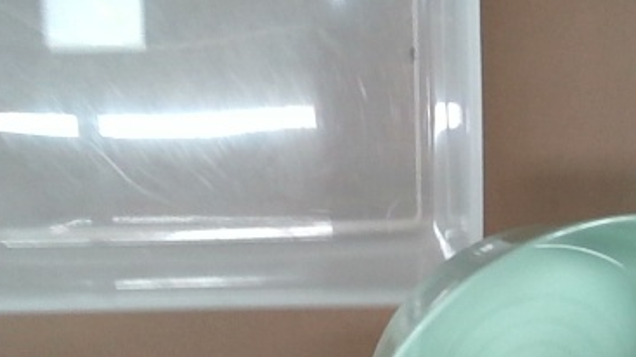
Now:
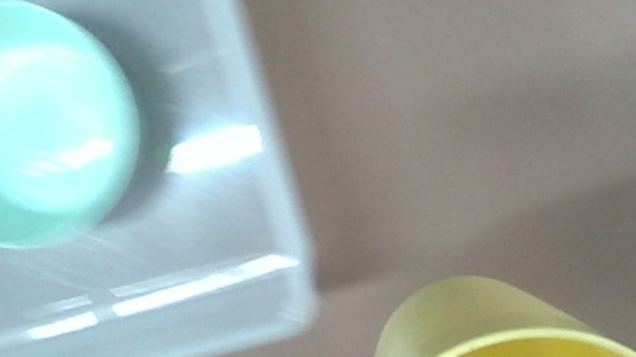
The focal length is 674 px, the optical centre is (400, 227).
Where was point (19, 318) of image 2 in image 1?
[67, 213]
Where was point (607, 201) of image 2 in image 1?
out of view
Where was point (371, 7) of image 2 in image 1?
out of view
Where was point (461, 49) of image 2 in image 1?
out of view
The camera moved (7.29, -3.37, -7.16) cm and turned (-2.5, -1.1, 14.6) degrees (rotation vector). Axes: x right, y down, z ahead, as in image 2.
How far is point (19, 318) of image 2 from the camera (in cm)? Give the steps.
Same point in image 1: (67, 213)
Lens distortion: small
With the camera's turn undone = (67, 213) rotated by (2.5, 1.1, -14.6) degrees = (87, 266)
Shift in x = 87 − 19 = 68 px
Pixels from centre = 87 − 400 = -313 px
Depth = (focal length × move right − pixels from centre × move ahead) / shift = (674 × 7.29 − (-313) × (-7.16)) / 68 = (4913.46 − 2241.08) / 68 = 2672.38 / 68 = 39.3 cm
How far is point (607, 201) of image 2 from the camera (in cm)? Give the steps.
Same point in image 1: out of view, so can't triangulate
Depth ≈ 38.4 cm
